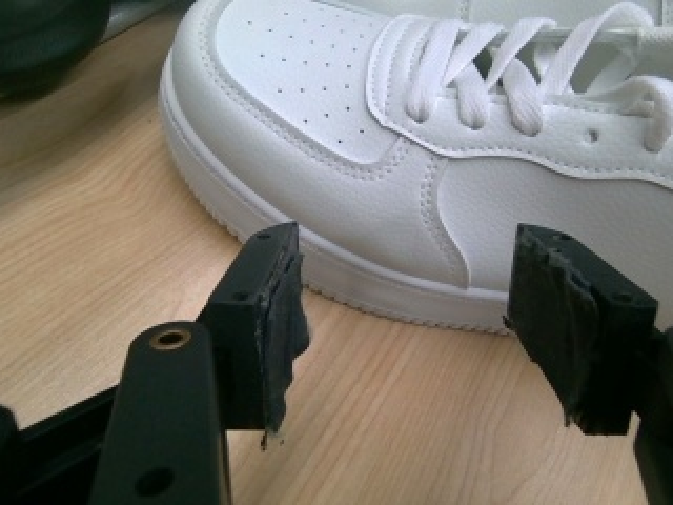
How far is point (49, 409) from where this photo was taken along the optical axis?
0.141m

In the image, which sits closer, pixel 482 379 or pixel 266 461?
pixel 266 461

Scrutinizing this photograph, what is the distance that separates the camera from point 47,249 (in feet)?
0.535

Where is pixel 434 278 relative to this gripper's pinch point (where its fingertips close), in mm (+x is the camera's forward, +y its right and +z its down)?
(42, 17, 7)

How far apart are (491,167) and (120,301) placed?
13.0 cm

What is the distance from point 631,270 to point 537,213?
31 millimetres

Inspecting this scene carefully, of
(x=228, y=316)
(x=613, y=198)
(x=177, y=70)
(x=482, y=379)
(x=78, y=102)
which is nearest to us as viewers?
(x=228, y=316)

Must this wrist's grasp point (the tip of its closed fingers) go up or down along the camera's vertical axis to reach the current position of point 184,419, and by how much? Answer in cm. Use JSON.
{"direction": "down", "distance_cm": 1.8}

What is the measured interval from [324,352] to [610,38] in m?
0.140

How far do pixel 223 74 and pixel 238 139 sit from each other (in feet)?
0.067

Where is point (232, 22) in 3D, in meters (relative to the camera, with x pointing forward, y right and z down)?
(0.151, -0.034, -0.075)

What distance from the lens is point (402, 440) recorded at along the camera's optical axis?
157 millimetres

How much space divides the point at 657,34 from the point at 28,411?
0.221 metres

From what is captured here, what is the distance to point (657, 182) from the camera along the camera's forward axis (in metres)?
0.122

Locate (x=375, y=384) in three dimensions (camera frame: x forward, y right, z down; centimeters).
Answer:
(16.4, 1.4, 4.7)

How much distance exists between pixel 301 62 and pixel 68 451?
0.122 m

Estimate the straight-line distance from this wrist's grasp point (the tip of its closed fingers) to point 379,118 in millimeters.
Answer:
50

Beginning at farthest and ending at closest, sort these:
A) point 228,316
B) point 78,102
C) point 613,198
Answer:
point 78,102 → point 613,198 → point 228,316

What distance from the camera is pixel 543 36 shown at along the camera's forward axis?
0.464 ft

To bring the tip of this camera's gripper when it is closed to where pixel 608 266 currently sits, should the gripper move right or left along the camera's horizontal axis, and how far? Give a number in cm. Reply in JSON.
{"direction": "right", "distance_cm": 3.3}

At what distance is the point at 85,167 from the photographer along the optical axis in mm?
180

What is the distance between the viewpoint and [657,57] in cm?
13.7

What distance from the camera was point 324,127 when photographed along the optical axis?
0.141m

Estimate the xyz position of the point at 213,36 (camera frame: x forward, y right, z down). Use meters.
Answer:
(0.148, -0.039, -0.069)

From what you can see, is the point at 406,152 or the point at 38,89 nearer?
the point at 406,152

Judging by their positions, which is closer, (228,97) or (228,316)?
(228,316)

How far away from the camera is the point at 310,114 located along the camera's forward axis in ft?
0.464
